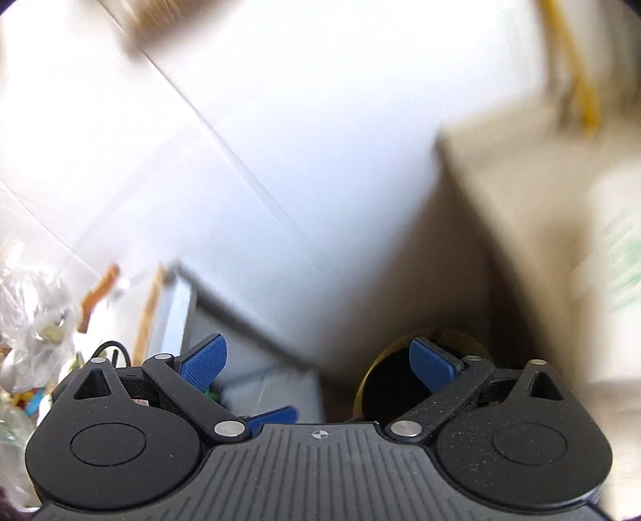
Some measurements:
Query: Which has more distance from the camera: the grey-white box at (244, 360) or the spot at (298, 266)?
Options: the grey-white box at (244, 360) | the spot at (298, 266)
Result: the grey-white box at (244, 360)
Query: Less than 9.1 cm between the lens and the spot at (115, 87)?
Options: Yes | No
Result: No
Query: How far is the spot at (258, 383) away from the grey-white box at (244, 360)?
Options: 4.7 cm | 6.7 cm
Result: 6.7 cm
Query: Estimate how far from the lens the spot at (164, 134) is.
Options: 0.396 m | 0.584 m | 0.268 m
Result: 0.268 m
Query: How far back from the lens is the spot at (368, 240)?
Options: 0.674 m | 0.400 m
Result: 0.400 m
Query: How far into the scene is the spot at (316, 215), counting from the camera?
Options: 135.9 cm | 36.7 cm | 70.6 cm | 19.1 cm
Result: 36.7 cm
